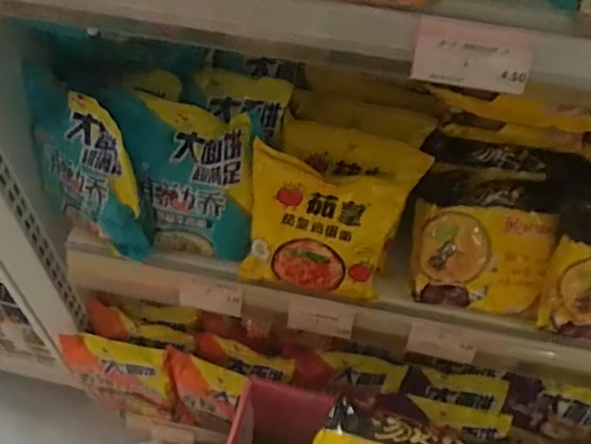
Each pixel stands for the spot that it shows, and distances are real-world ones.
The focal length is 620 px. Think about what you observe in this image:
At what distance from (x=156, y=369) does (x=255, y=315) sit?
0.487ft

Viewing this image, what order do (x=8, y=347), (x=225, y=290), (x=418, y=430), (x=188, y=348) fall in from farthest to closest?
1. (x=8, y=347)
2. (x=188, y=348)
3. (x=225, y=290)
4. (x=418, y=430)

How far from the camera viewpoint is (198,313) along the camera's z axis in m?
0.862

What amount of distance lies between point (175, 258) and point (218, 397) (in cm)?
25.0

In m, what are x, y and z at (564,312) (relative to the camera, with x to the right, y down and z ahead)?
(0.260, 0.088, 0.590)

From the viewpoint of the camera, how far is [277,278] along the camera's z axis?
24.64 inches

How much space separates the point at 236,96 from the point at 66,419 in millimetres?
801

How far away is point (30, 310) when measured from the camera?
855mm

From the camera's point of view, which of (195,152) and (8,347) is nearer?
(195,152)

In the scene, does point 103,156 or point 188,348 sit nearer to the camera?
point 103,156

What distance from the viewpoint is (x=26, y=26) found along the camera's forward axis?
1.953 feet

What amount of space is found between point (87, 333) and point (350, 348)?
357 mm

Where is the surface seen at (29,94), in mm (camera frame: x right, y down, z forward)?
(-265, -127, 629)

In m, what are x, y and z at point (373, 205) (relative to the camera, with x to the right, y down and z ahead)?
(0.072, -0.015, 0.572)

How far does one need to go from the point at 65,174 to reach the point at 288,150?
22.7 centimetres

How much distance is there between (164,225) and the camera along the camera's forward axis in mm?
648

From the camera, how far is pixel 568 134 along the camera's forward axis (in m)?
0.598

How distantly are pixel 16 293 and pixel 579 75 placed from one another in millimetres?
711

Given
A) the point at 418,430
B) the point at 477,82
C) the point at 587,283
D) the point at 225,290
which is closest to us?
the point at 477,82

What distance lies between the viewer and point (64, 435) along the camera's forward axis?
3.807ft

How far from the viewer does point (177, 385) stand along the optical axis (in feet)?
2.820

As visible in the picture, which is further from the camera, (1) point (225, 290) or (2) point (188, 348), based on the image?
(2) point (188, 348)

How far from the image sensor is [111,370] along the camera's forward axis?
866 millimetres
